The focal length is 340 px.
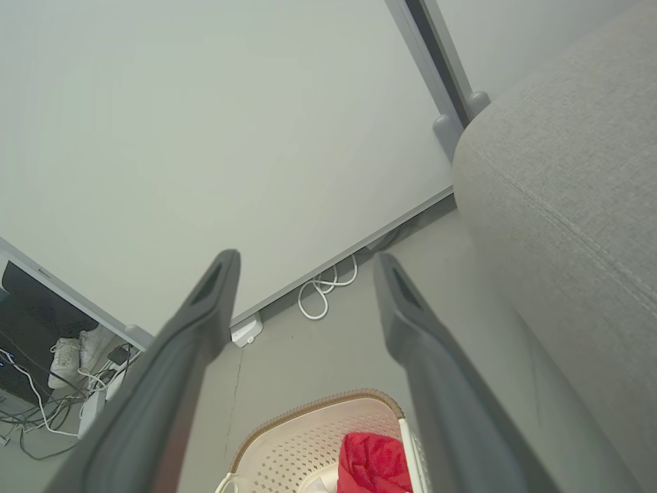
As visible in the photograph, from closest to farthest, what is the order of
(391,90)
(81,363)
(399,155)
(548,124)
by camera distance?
(548,124) < (391,90) < (399,155) < (81,363)

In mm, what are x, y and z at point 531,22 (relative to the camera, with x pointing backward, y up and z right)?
(-630, 421, 382)

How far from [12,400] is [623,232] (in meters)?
2.20

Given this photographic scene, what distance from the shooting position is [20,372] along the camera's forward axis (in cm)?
143.9

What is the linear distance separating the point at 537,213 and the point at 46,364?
200.0 centimetres

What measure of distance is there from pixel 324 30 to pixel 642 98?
501 millimetres

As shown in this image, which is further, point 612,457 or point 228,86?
point 228,86

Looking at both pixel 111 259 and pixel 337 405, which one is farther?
pixel 111 259

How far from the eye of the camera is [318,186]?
0.76 metres

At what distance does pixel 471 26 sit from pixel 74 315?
192.3cm

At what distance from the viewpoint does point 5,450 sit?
1461mm

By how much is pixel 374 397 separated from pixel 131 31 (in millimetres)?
713

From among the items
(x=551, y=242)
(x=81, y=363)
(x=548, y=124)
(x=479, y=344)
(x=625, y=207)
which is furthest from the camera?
(x=81, y=363)

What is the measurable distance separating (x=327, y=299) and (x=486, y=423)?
0.85 meters

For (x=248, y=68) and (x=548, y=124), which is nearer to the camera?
(x=548, y=124)

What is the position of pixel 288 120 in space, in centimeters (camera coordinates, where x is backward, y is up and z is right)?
(-67.1, 25.5, -8.3)

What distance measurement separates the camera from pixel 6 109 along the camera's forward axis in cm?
58.5

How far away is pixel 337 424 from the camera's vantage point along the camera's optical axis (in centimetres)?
51.5

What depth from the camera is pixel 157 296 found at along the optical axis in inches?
34.58

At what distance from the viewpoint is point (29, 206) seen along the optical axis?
69.7 cm

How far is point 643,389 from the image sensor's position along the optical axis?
0.20 m

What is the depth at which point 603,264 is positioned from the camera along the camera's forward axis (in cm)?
22.1

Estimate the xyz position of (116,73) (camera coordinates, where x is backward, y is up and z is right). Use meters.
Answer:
(-0.583, 0.319, -0.392)
